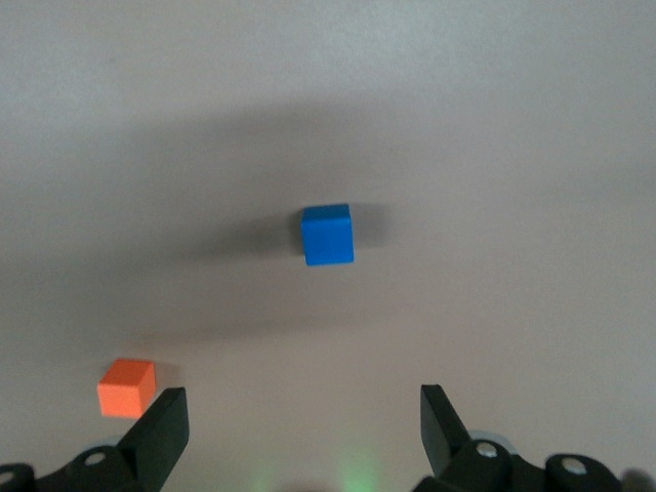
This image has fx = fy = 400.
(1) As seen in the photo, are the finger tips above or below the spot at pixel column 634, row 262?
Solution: In the photo, the finger tips are below the spot at pixel column 634, row 262.
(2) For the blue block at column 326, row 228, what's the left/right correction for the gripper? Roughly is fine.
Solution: Measured left/right from the fingertips, the blue block at column 326, row 228 sits 1 centimetre to the right.
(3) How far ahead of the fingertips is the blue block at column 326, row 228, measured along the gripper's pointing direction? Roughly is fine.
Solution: Looking down the gripper's axis, the fingertips are behind the blue block at column 326, row 228 by 24 centimetres.
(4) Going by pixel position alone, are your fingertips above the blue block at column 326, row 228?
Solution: No.
